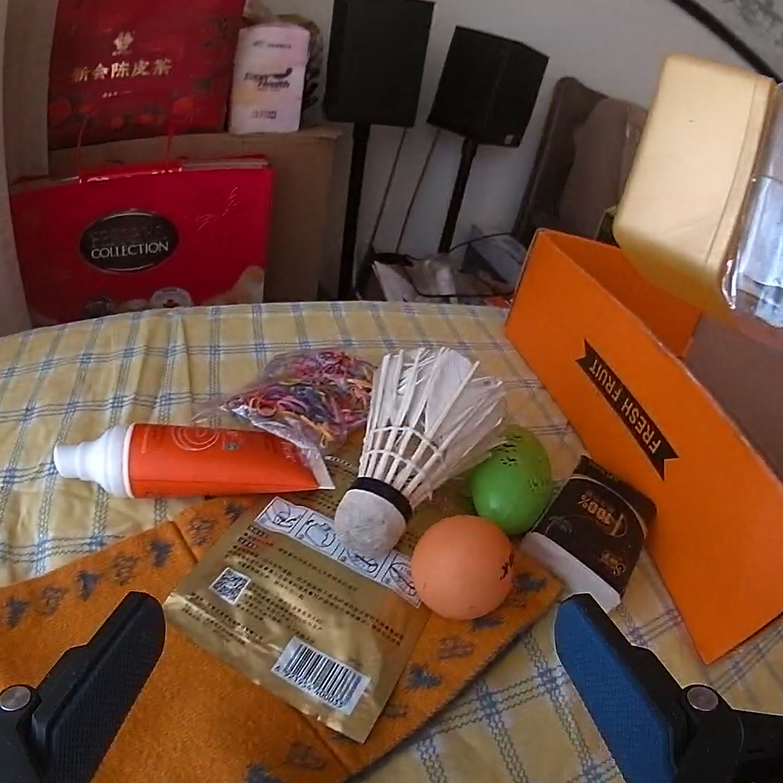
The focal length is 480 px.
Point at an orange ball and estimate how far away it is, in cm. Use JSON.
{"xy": [460, 566], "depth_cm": 15.5}
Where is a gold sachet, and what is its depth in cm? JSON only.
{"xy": [311, 612], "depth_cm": 16.6}
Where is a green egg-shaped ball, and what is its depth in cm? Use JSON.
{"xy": [510, 478], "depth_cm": 20.5}
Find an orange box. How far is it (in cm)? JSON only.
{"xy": [672, 459], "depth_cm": 20.3}
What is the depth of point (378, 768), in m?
0.139
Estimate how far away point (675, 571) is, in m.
0.202
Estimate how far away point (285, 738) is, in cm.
13.3
